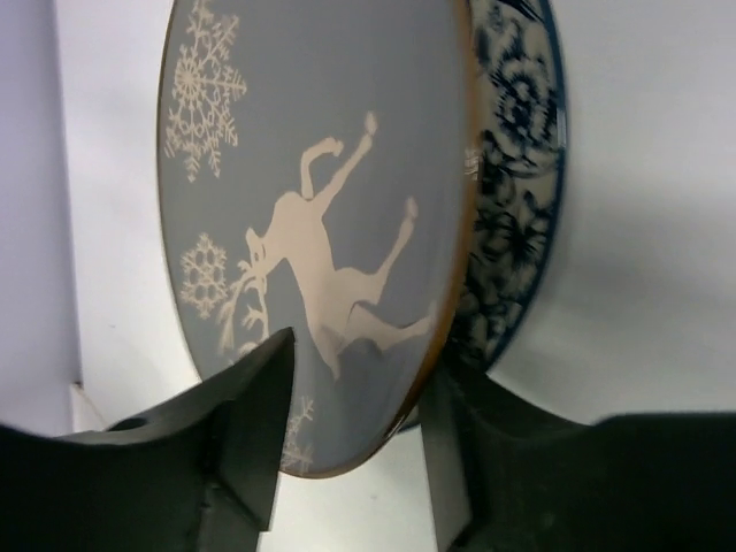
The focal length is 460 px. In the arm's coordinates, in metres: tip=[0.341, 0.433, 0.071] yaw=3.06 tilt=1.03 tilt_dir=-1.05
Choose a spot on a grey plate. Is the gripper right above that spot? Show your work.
Grey plate: at (317, 132)
Where the gripper would land: (411, 325)
Error right in the picture: about -0.035 m
Error up in the picture: about 0.074 m
Picture right, in the arm's axes = (cos(yaw), sin(yaw)) = (cos(3.06), sin(3.06)) = (-0.997, 0.082)
Picture up, in the arm's axes = (-sin(yaw), cos(yaw)) = (-0.082, -0.997)
Move = error right * picture right + error up * picture up = -0.035 * (-0.997, 0.082) + 0.074 * (-0.082, -0.997) = (0.029, -0.077) m
New position = tip + move = (0.341, 0.433) + (0.029, -0.077) = (0.370, 0.356) m
Length of the move = sqrt(0.029^2 + (-0.077)^2) = 0.082 m
Lined up (within 0.02 m)? 0.082 >= 0.02, so no
